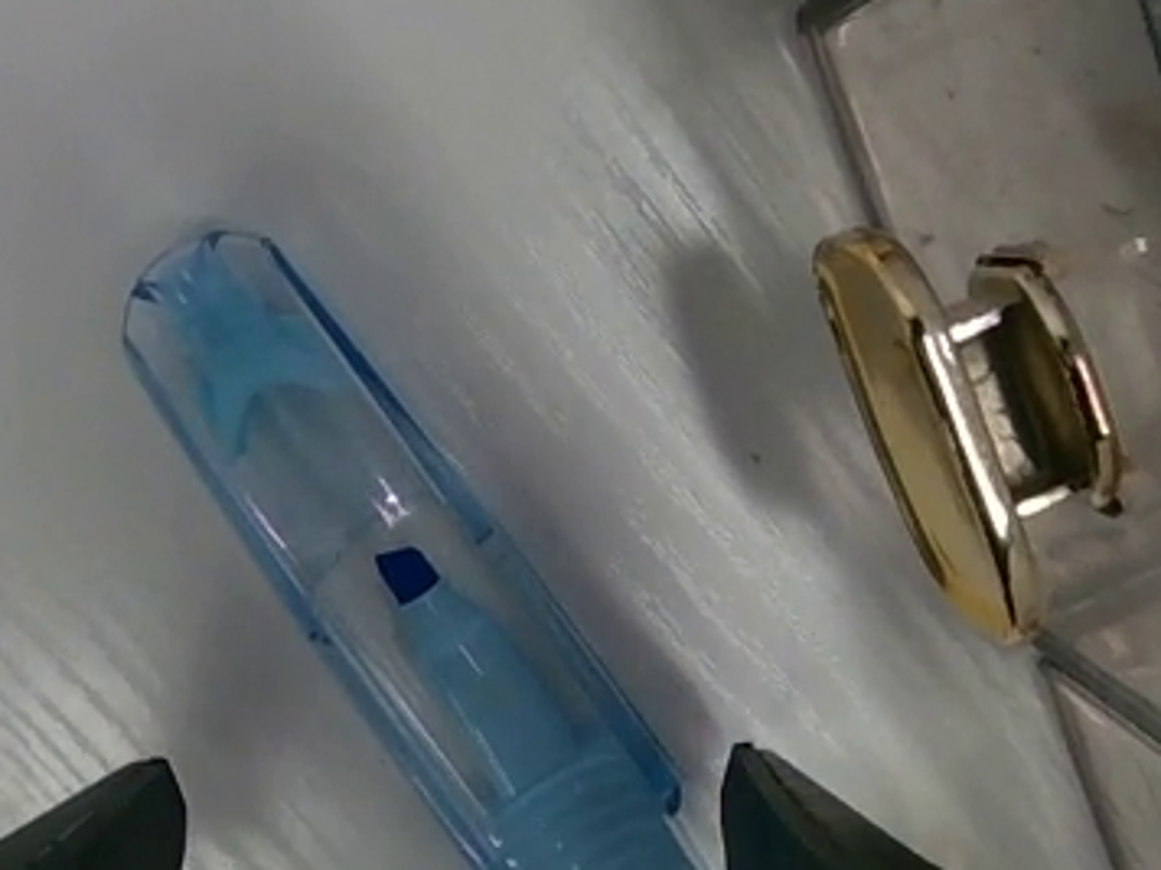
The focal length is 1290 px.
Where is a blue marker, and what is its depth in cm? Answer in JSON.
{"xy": [441, 633], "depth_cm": 14.3}
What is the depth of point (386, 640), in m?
0.145
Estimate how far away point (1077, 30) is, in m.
0.084
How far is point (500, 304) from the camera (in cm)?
14.4
